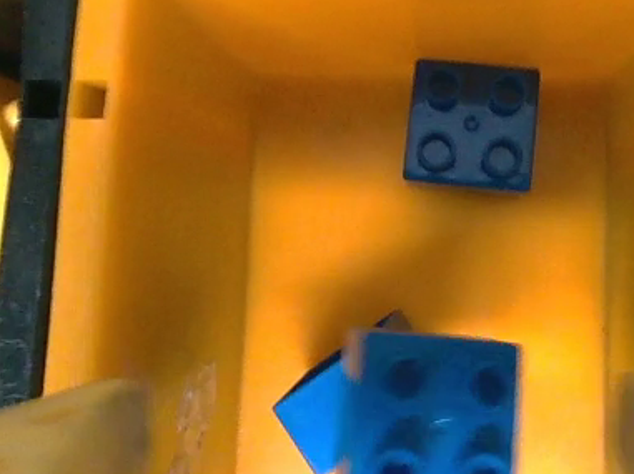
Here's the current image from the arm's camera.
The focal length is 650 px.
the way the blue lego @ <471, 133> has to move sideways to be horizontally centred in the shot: left.
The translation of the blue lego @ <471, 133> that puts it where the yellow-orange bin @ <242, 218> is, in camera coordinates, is 6.0 cm left, 2.2 cm down and 1.6 cm forward.
